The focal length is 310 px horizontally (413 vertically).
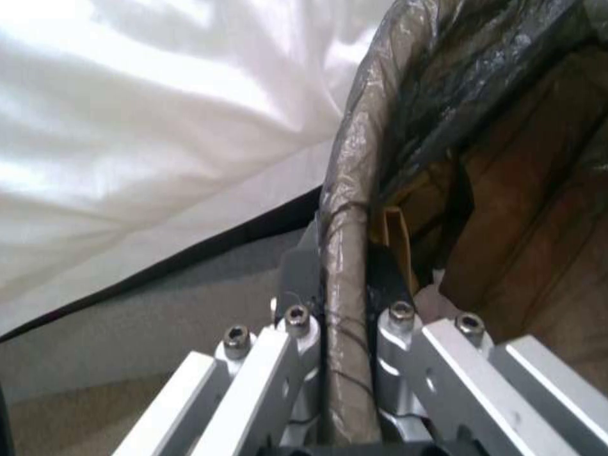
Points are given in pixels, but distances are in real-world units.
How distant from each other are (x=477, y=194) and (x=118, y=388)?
0.592m

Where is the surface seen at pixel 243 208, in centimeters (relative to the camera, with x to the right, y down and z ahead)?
(-6.7, -1.6, 34.5)

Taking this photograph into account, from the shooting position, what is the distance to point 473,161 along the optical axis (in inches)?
7.86

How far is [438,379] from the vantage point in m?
0.080

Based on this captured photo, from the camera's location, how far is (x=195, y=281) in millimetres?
435

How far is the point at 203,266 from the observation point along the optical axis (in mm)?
435

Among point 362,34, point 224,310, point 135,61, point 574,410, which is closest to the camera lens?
point 574,410

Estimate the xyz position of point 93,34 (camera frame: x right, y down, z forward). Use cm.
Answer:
(-15.9, -11.0, 23.4)

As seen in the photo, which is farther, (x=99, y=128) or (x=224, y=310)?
(x=224, y=310)

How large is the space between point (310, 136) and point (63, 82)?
8.17 inches

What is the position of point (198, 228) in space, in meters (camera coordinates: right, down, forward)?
(-0.116, 0.001, 0.341)

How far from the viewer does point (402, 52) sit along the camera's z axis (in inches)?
4.62

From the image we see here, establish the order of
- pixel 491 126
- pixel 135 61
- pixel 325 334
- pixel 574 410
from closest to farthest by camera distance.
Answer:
pixel 574 410, pixel 325 334, pixel 491 126, pixel 135 61

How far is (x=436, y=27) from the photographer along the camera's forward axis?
12.1 centimetres

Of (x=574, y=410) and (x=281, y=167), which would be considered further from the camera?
(x=281, y=167)

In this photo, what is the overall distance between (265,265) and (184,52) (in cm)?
24.3

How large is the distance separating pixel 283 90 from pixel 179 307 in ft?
0.971

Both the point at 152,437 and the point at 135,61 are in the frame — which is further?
the point at 135,61

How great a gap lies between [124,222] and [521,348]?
325 millimetres

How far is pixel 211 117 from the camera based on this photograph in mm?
279

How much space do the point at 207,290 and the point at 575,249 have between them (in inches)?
15.71

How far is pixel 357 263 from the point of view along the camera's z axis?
0.104 m

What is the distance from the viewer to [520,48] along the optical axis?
0.452 ft
